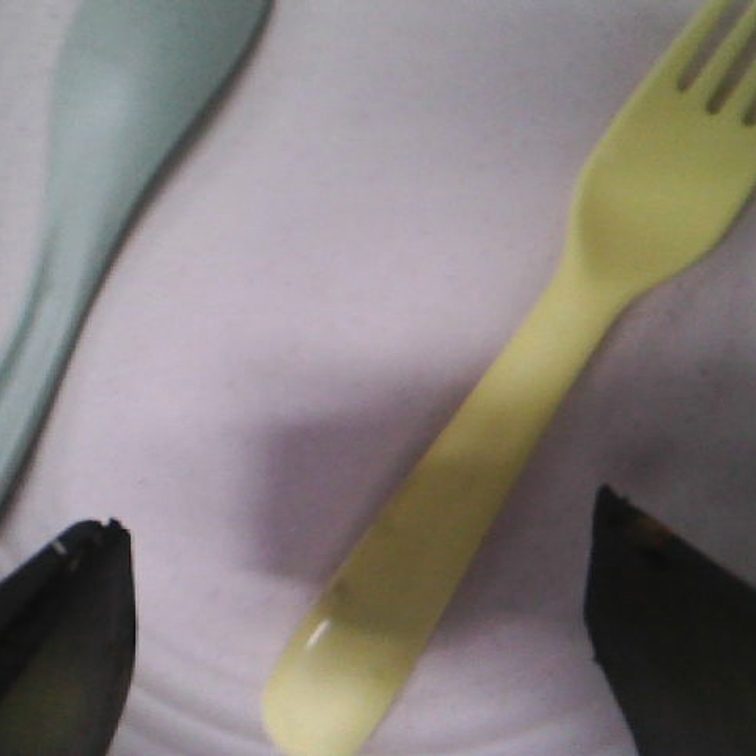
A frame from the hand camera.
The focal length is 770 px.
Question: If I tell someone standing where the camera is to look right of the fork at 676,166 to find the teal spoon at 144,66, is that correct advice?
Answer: no

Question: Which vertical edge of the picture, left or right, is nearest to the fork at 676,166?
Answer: right

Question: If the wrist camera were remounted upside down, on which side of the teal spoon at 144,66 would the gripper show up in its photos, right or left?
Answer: left

